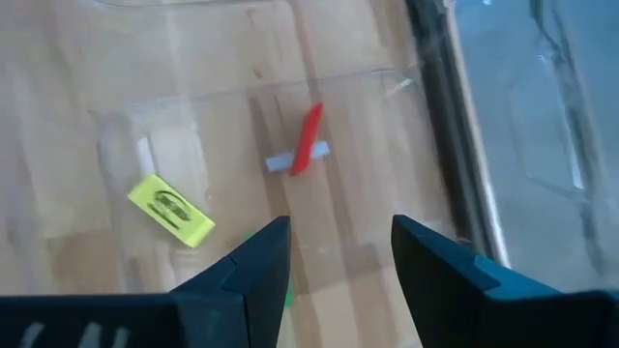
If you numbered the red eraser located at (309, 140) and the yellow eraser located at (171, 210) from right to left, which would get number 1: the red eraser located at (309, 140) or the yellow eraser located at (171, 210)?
The red eraser.
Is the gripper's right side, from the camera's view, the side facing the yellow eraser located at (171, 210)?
No.
